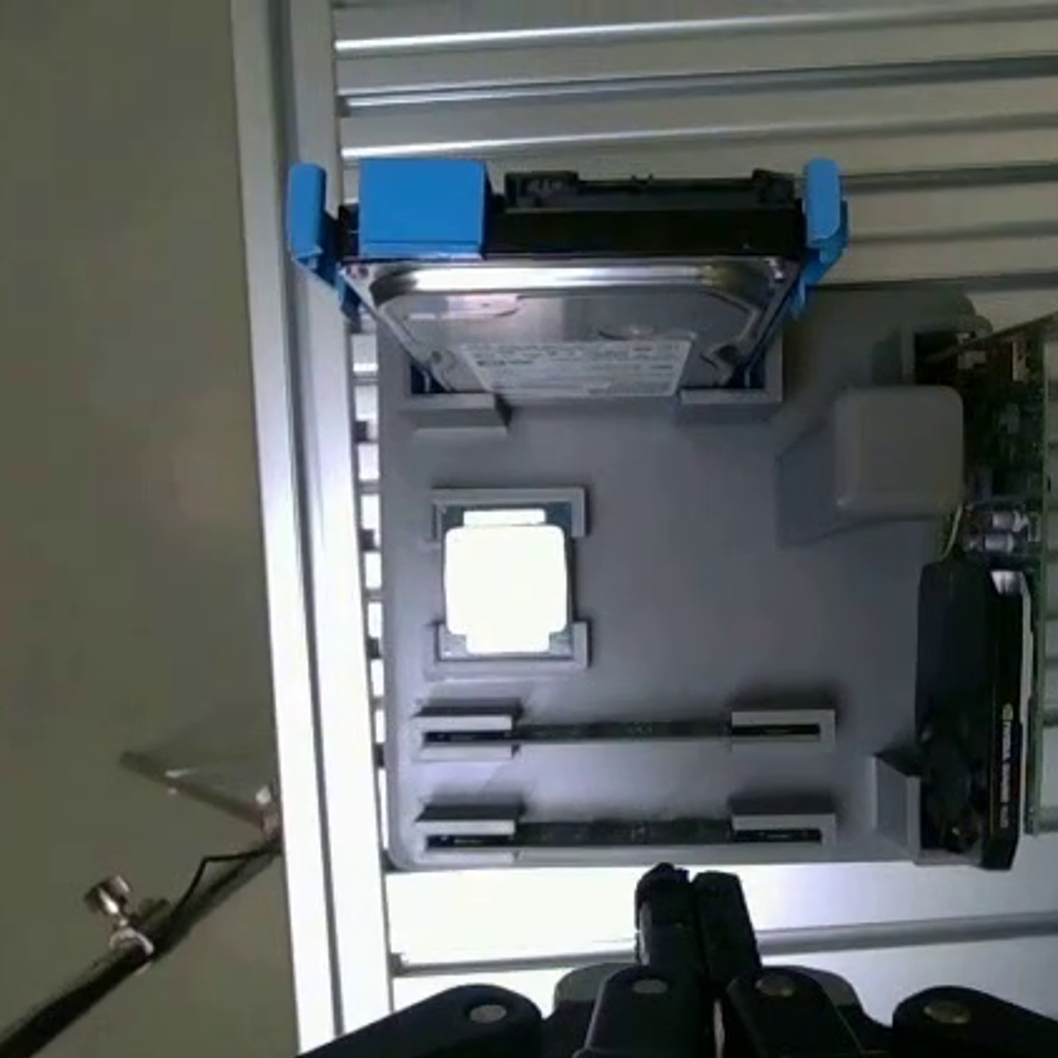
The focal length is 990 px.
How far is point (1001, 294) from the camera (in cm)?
36.0
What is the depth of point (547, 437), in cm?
35.5
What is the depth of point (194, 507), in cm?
120.8
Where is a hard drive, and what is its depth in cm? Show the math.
Position in the image: (557, 287)
Edge pixels: (332, 280), (813, 280)
Size in the image = 813 − 332 = 481 px
Real size ≈ 10.9 cm
Distance = focal length × real size ÷ size in the image = 990 × 10.9 ÷ 481 = 22.4 cm
